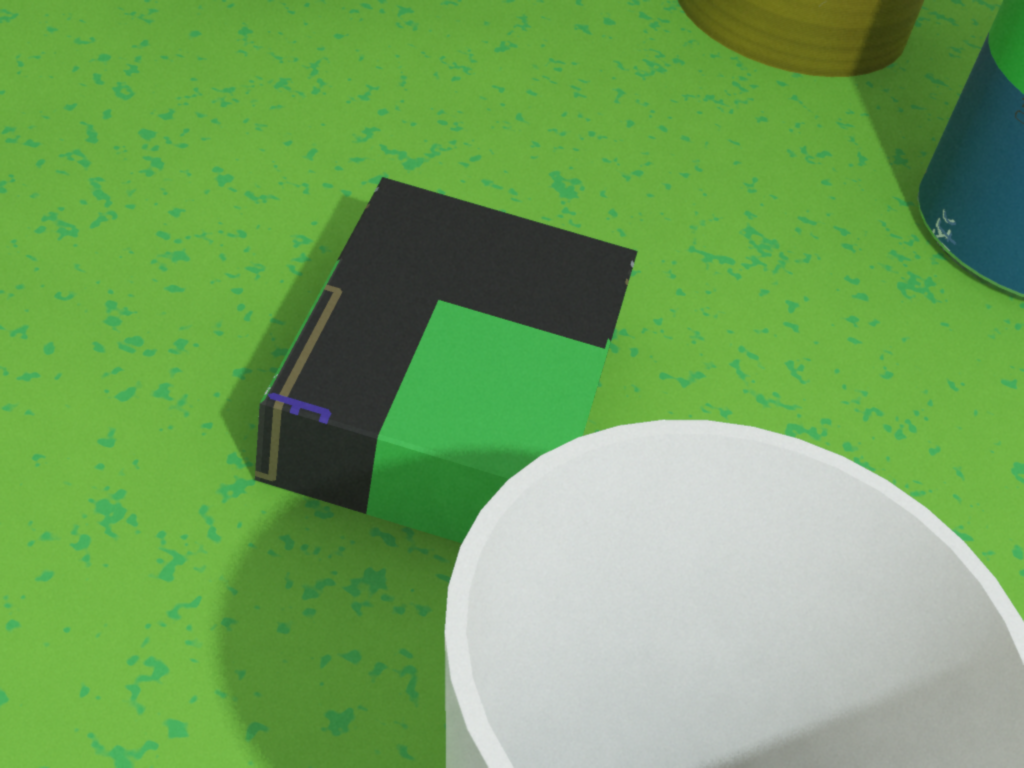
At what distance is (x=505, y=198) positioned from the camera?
0.435 metres

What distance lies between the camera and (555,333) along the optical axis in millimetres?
356

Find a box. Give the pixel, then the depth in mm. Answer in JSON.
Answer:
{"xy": [440, 360], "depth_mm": 343}

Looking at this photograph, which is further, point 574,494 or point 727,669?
point 727,669

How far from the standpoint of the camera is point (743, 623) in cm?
26.5

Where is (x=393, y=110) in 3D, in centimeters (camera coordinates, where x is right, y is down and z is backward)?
(-3.7, -8.5, -45.7)

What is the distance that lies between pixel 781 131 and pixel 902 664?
27.3 cm

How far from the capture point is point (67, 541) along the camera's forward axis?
324 millimetres

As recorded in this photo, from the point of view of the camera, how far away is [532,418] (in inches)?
13.17

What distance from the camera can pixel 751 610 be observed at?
0.263 metres

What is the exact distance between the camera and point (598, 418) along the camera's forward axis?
377 millimetres

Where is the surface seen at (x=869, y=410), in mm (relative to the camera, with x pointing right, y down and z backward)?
(96, 7, -396)

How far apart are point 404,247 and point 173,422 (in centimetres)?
7.1

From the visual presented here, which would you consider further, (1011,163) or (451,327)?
(1011,163)

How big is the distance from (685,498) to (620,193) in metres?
0.211

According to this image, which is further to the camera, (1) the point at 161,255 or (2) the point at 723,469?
(1) the point at 161,255

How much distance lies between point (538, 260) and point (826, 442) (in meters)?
0.089

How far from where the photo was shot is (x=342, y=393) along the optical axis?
33.0 centimetres
